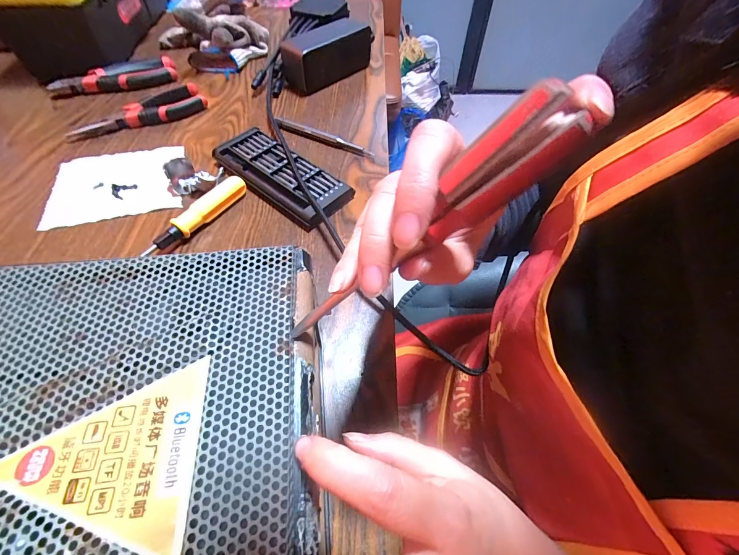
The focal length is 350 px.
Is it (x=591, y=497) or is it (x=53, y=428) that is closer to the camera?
(x=53, y=428)

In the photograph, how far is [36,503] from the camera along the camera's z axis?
12.0 cm

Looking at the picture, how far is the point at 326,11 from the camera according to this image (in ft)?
1.69

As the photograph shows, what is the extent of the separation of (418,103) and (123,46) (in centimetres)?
118.8

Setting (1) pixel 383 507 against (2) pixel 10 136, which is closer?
(1) pixel 383 507

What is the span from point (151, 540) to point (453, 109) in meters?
1.80

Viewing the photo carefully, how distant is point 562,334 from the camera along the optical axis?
200 mm

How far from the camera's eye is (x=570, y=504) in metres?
0.19

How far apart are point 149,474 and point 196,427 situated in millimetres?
20

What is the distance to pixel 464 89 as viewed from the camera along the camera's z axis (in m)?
1.73

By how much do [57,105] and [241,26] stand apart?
269 mm

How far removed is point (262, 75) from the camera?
0.47 metres

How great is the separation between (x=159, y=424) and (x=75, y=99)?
518 millimetres

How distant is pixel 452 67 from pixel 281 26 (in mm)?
1272

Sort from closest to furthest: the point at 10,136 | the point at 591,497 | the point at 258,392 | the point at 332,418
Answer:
the point at 258,392 → the point at 591,497 → the point at 332,418 → the point at 10,136

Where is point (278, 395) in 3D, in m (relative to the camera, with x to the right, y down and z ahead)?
(-0.040, 0.052, 0.153)

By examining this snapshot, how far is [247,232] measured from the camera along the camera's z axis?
1.082 ft

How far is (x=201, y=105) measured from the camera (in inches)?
17.44

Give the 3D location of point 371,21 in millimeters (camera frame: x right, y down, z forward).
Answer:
(3, -473, 637)

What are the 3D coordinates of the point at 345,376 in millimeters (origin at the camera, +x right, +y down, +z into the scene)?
(-17, 71, 248)

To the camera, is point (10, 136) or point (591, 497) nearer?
point (591, 497)

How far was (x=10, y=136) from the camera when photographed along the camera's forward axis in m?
0.40

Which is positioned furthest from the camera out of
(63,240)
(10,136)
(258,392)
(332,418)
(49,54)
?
(49,54)
